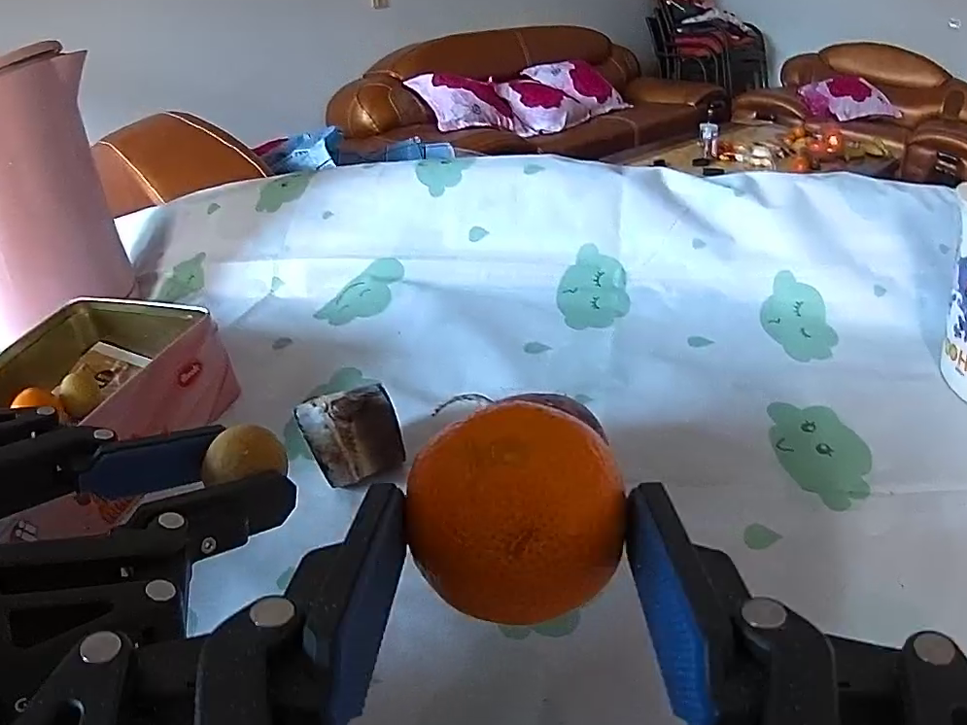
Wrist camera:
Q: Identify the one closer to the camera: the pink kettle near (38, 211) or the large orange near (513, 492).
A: large orange
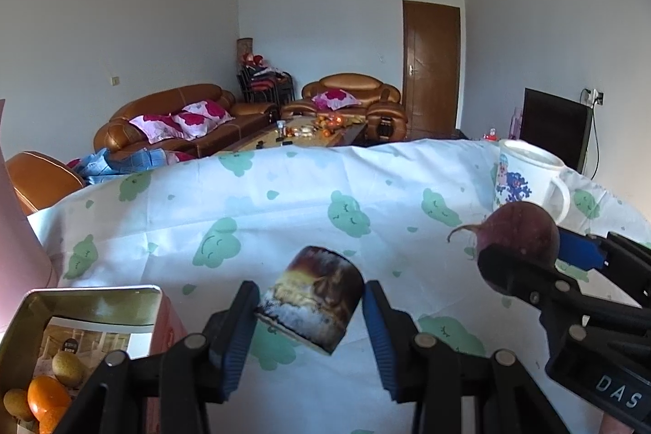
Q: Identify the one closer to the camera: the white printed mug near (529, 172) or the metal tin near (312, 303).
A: metal tin
